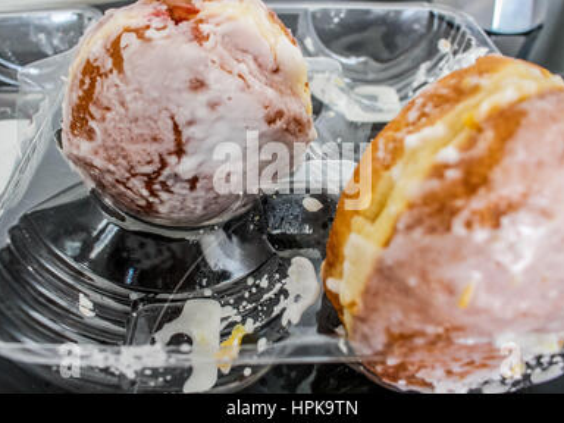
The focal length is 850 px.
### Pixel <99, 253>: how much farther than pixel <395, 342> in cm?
6.0

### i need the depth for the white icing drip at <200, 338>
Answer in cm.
27.1

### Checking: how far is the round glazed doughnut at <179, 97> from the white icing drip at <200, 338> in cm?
7.6

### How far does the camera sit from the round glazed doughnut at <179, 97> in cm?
26.4

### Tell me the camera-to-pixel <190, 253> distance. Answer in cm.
30.1

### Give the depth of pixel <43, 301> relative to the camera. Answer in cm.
27.1

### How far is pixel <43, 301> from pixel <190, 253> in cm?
5.4

